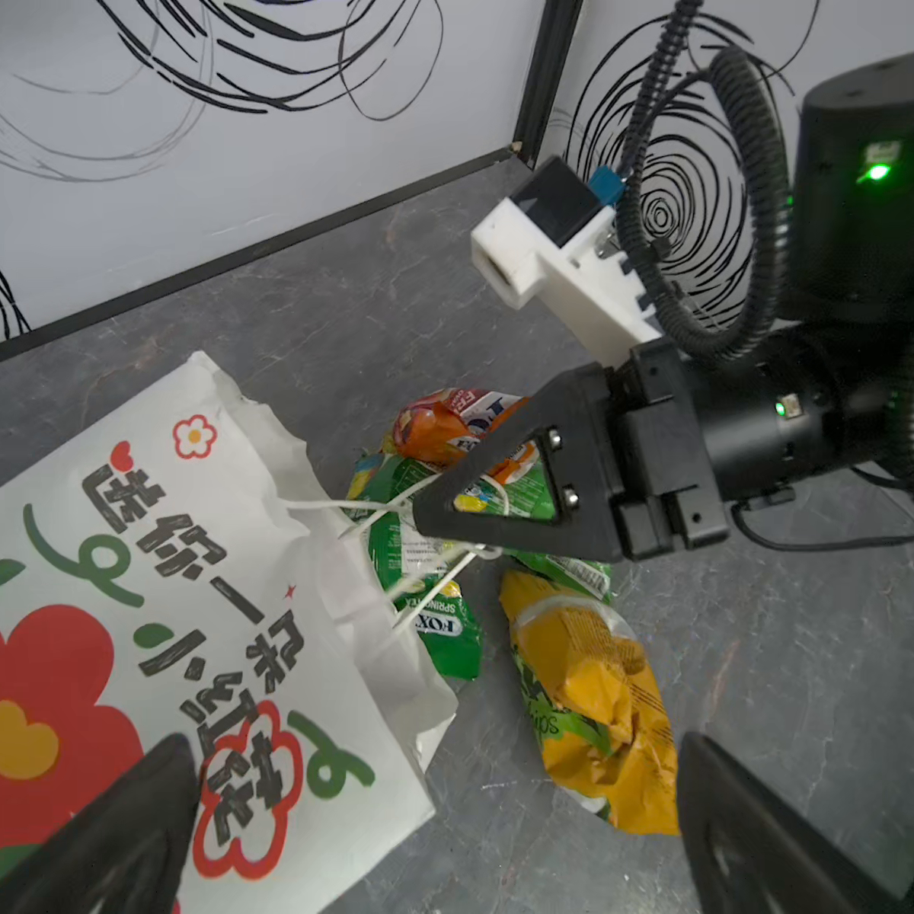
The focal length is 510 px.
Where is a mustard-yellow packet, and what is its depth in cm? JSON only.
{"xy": [592, 696], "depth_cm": 25.8}
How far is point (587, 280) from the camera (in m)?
0.19
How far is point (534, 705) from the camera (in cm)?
32.5
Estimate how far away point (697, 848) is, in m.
0.09
